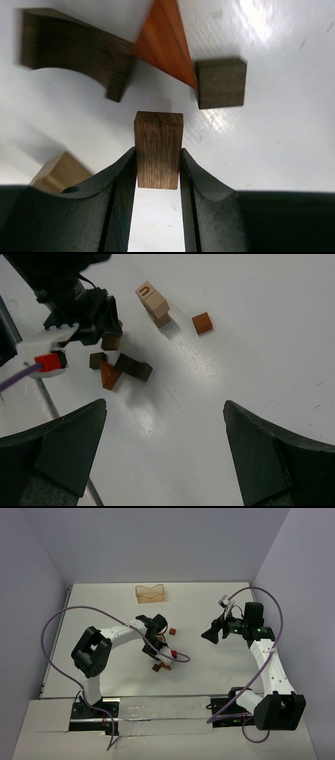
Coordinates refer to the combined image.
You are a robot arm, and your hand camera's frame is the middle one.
[request] gripper has to go left to reach the reddish cube at [202, 323]?
[reply] No
[request] Find the distance between the reddish cube at [202, 323] and the camera. I need it in cm. A rough figure will do. Reply in plain English.
[reply] About 37 cm.
